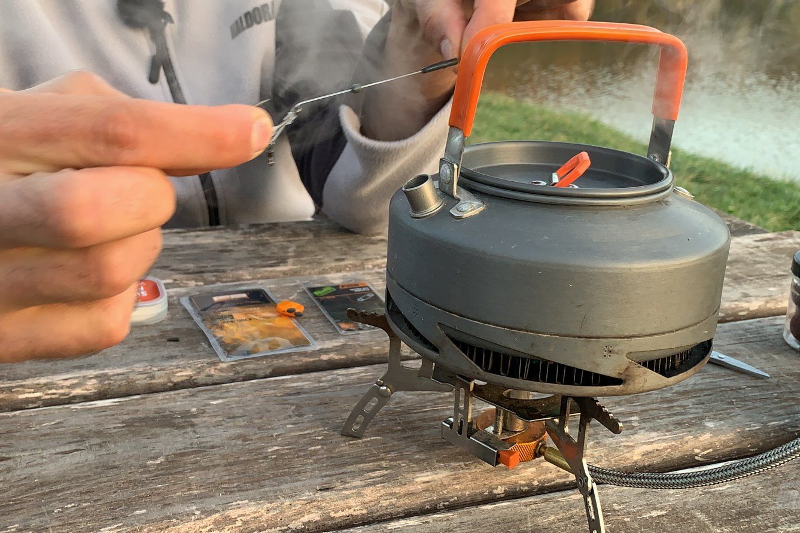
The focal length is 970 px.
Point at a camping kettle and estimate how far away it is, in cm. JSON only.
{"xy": [558, 246], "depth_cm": 38.5}
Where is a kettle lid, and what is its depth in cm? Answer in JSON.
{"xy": [548, 157], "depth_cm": 49.2}
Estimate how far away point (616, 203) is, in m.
0.404
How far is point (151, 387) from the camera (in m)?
0.538
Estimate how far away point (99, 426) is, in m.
0.494
